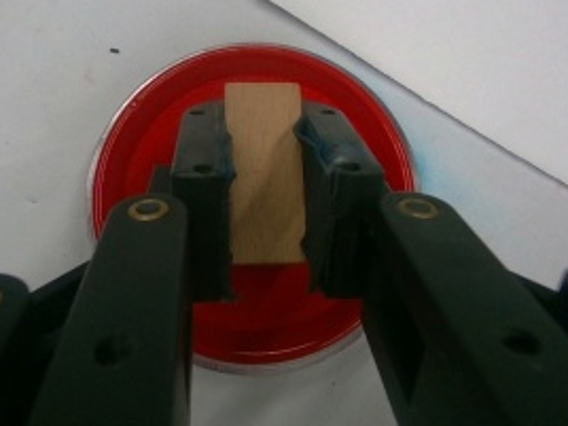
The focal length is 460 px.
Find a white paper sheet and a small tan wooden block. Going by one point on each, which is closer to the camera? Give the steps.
White paper sheet: pixel (513, 15), depth ≈ 13.3 cm
Small tan wooden block: pixel (261, 102), depth ≈ 9.9 cm
Compare the depths: 9.9 < 13.3
Closer to the camera: small tan wooden block
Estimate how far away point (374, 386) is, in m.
0.11
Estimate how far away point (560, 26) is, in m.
0.13
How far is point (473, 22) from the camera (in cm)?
13.2
